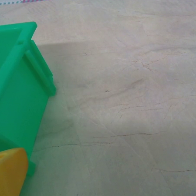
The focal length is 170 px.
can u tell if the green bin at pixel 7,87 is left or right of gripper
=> left
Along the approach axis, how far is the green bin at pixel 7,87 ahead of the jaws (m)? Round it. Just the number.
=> 0.05
